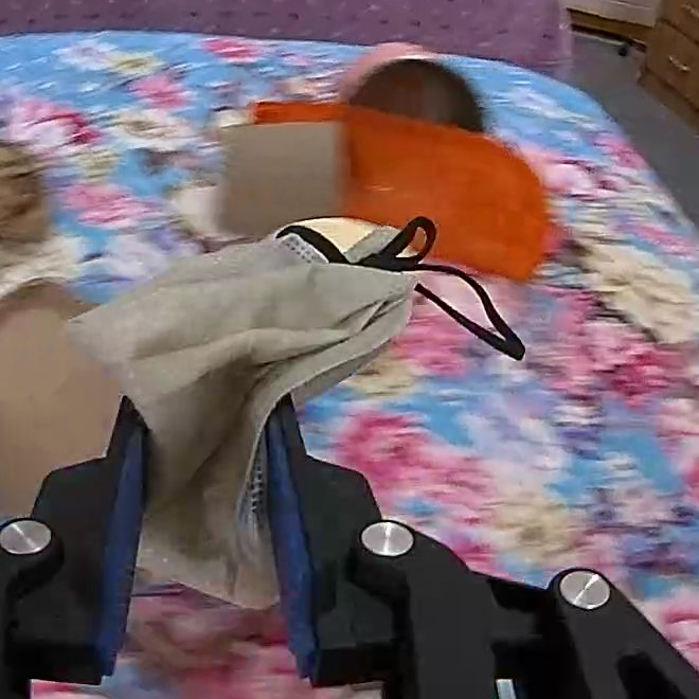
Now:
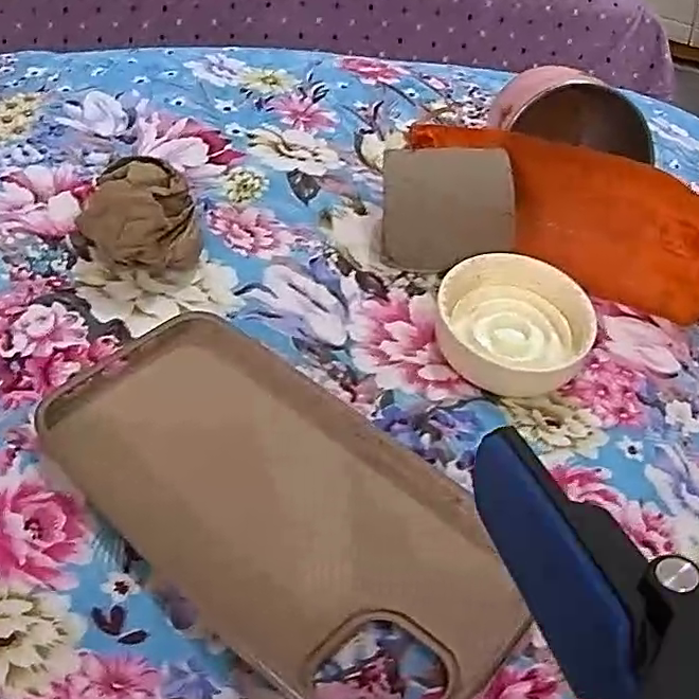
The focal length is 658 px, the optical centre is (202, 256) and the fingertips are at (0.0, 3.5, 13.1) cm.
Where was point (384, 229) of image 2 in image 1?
[226, 199]
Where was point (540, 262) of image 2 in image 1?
[374, 225]
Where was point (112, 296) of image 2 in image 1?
out of view
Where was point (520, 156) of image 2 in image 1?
[356, 127]
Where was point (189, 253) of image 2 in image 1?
[40, 227]
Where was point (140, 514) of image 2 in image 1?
out of view
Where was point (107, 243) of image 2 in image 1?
out of view
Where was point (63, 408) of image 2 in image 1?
out of view
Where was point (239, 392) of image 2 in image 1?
[78, 347]
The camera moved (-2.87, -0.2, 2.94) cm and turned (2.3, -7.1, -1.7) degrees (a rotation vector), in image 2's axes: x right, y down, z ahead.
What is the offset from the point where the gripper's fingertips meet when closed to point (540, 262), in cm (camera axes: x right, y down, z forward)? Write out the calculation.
Match in image 1: (374, 225)
Lens distortion: too large to triangulate
Estimated depth ~ 22.9 cm
Right of the camera ~ 13.0 cm
Down from the camera ~ 0.2 cm
Offset = (right, down, depth) - fingertips = (13.0, 0.2, 22.9) - (0.0, 3.5, 13.1) = (13.0, -3.3, 9.8) cm
Is that point where the fingertips would close? no
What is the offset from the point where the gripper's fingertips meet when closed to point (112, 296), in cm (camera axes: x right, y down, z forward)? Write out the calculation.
Match in image 1: out of view, so can't triangulate
Estimated depth ~ 24.9 cm
Right of the camera = (x - centre x) * depth / focal length = (112 - 202) * 24.9 / 658 = -3.4 cm
Down from the camera = (y - centre y) * depth / focal length = (296 - 256) * 24.9 / 658 = 1.5 cm
Offset = (right, down, depth) - fingertips = (-3.4, 1.5, 24.9) - (0.0, 3.5, 13.1) = (-3.4, -2.0, 11.8) cm
Is that point where the fingertips would close? no
